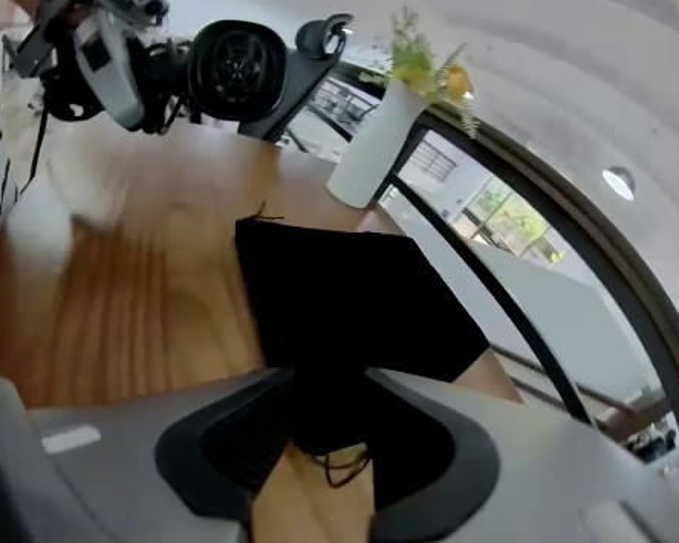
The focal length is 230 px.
Q1. Next, the distance between the surface at (x=228, y=277) and the surface at (x=456, y=98).
(A) 26.3 centimetres
(B) 39.9 centimetres
A1. (B) 39.9 centimetres

Q2. How far away does the surface at (x=187, y=335) sit from the point where this was shot?
(A) 15.4 centimetres
(B) 29.9 centimetres
(C) 58.1 centimetres
A2. (A) 15.4 centimetres

Q3. Check whether the distance from the camera to the surface at (x=366, y=136) exceeds 30 centimetres.
(A) No
(B) Yes
A3. (B) Yes

Q4. What's the camera's distance to the surface at (x=133, y=159)?
(A) 22.7 centimetres
(B) 13.5 centimetres
A4. (A) 22.7 centimetres

Q5. in the picture how much farther away the surface at (x=236, y=149) is than the surface at (x=456, y=98)
(A) 18.8 centimetres
(B) 10.7 centimetres
A5. (B) 10.7 centimetres

Q6. How far back from the lens is the surface at (x=228, y=277)?
(A) 34.9 centimetres
(B) 58.5 centimetres
(C) 20.8 centimetres
(D) 12.4 centimetres
A6. (C) 20.8 centimetres

